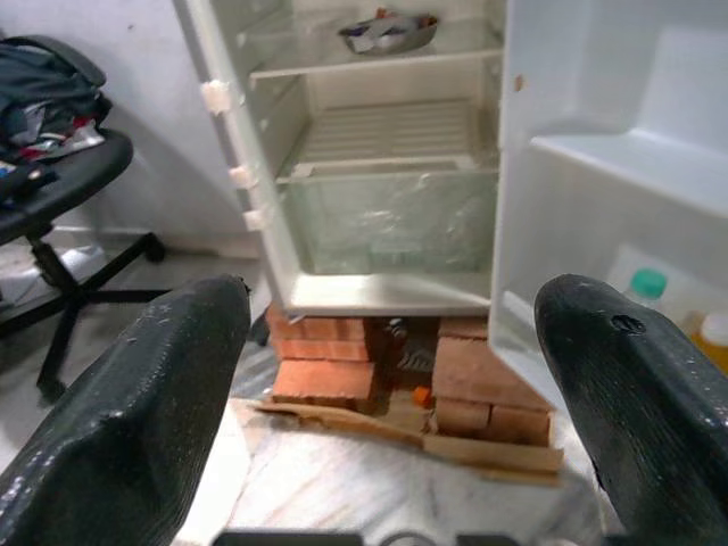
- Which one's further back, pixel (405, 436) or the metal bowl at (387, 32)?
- pixel (405, 436)
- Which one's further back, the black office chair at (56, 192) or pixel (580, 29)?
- the black office chair at (56, 192)
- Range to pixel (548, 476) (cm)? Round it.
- 82 centimeters
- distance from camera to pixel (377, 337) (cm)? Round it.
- 100 centimeters
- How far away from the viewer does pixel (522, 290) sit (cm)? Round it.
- 62 centimeters
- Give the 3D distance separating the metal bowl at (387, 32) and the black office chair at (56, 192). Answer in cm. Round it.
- 74 centimeters
